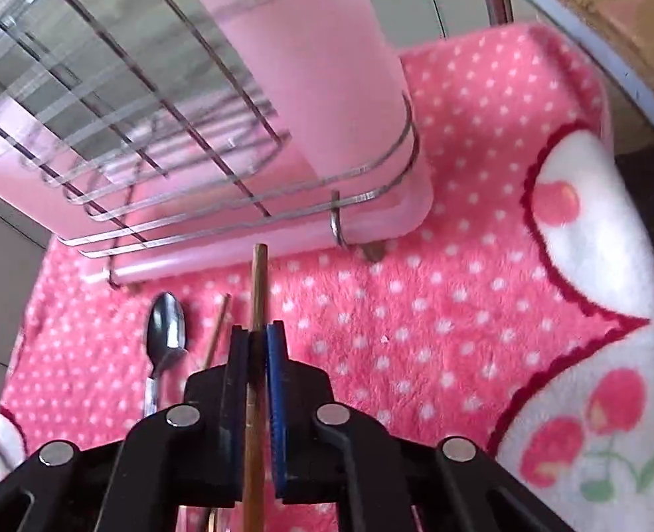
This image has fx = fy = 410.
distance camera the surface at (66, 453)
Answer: The surface at (66, 453) lies at roughly 6.2 centimetres from the camera.
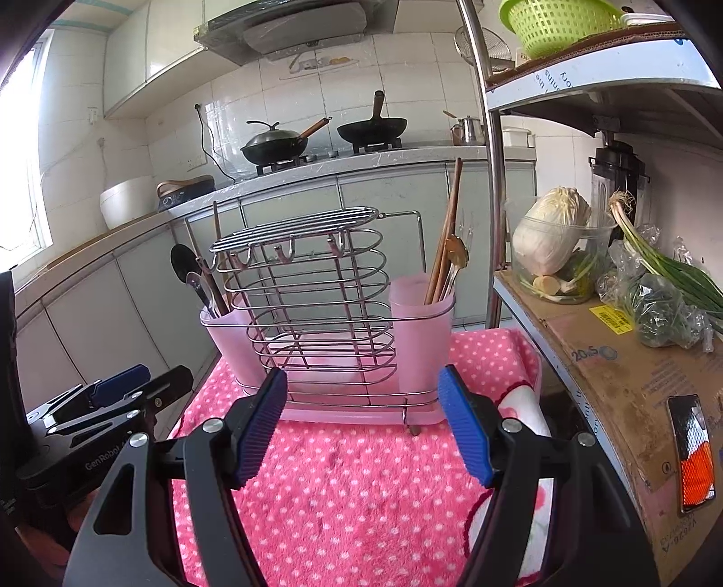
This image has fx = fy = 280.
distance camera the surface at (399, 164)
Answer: The surface at (399, 164) lies at roughly 88.4 centimetres from the camera.
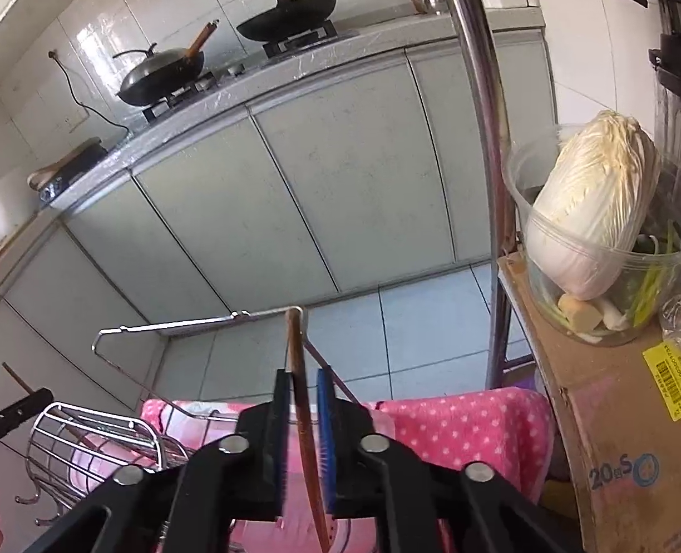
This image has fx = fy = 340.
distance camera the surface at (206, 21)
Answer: The surface at (206, 21) lies at roughly 95.8 centimetres from the camera.
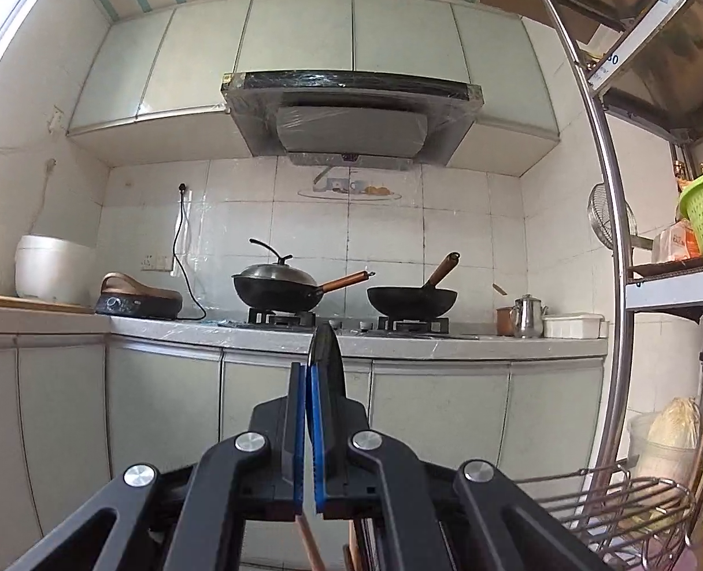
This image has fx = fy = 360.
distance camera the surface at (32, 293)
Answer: The surface at (32, 293) lies at roughly 81.8 centimetres from the camera.
